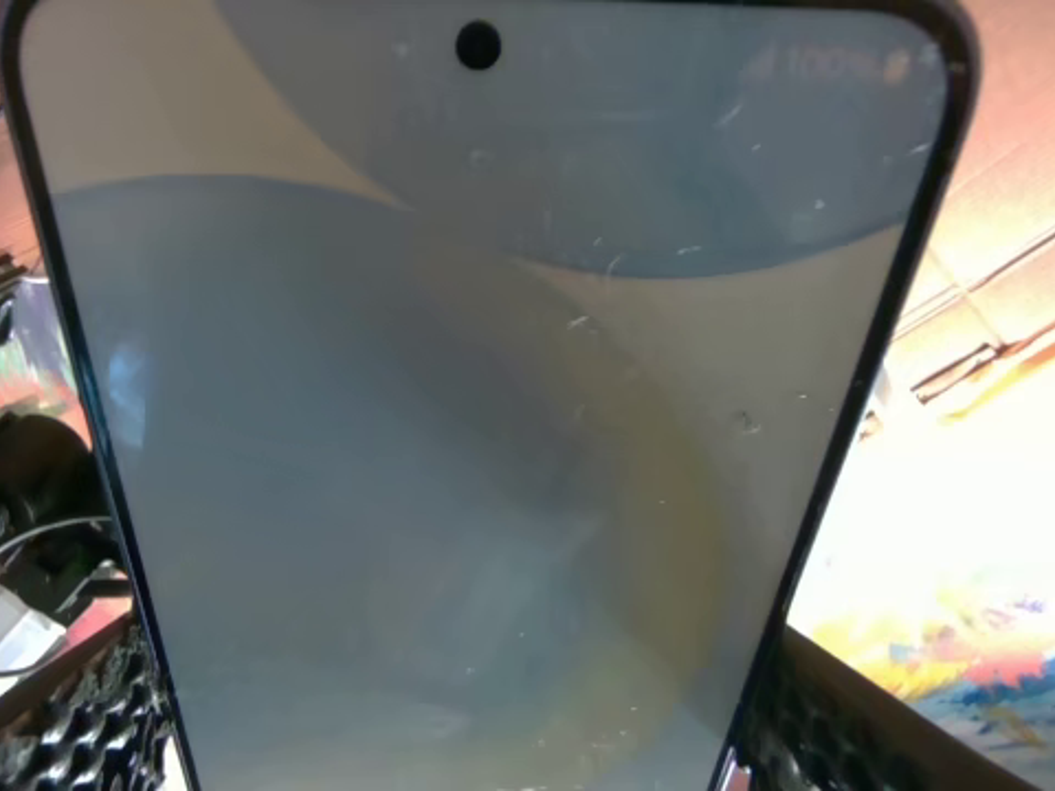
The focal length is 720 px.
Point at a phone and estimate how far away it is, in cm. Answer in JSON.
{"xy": [484, 249], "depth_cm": 6.0}
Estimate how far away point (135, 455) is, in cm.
7.2
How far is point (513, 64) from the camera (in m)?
0.053
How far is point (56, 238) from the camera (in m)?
0.062
